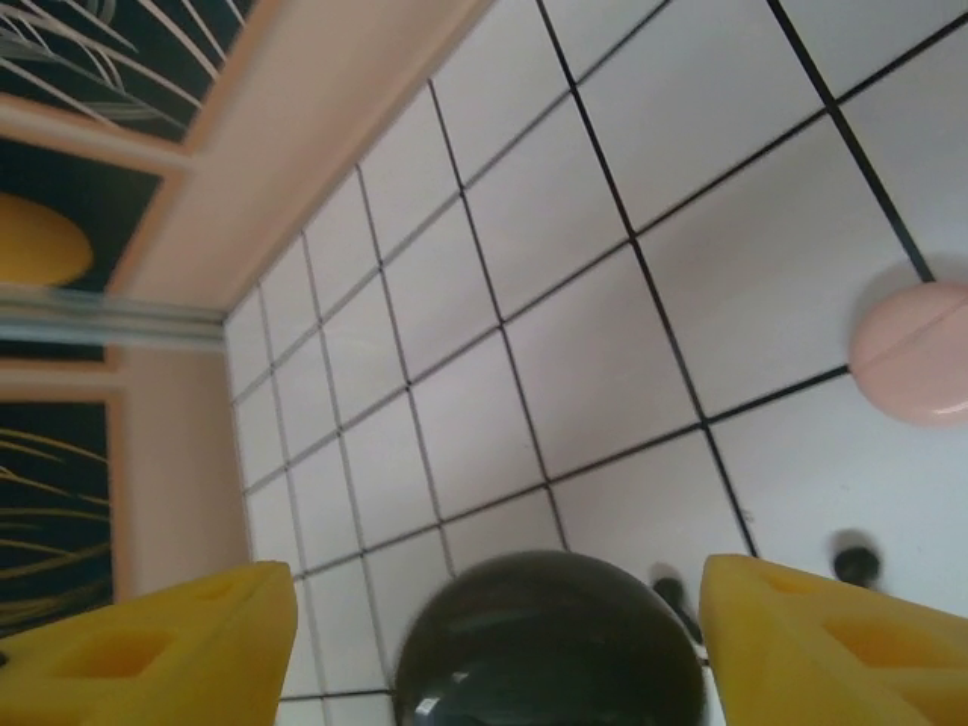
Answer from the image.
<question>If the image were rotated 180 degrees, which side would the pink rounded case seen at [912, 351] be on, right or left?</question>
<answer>left</answer>
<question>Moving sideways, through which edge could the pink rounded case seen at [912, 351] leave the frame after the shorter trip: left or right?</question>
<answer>right</answer>
